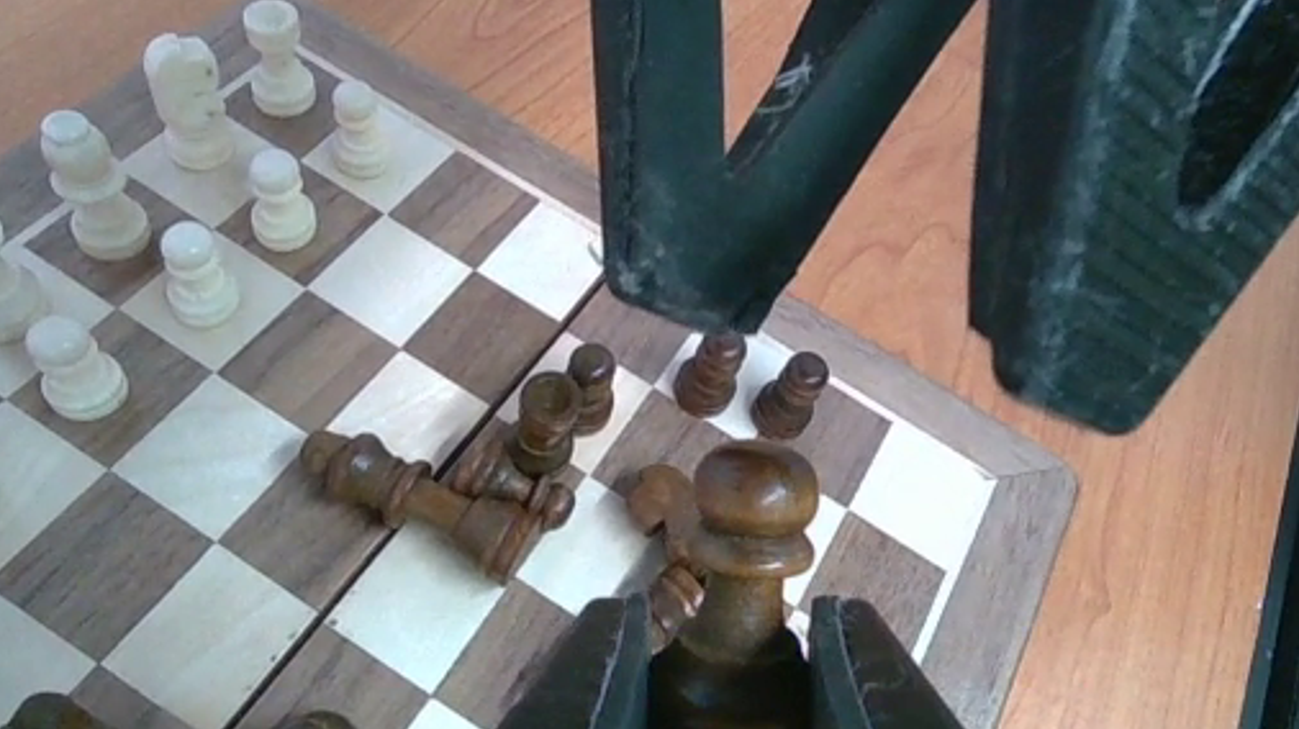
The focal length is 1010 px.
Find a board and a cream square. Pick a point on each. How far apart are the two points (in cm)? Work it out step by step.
Board: at (160, 573), depth ≈ 21.1 cm
Cream square: at (206, 645), depth ≈ 20.6 cm
Difference in the image plane ≈ 1.8 cm
Depth difference = 21.1 − 20.6 = 0.5 cm
Straight-line distance = √(difference in the image plane² + depth difference²) = √(1.8² + 0.5²) = 1.9 cm
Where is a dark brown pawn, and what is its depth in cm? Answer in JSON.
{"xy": [781, 411], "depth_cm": 26.0}
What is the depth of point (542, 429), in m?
0.22
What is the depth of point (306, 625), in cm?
21.2
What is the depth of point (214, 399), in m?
0.23
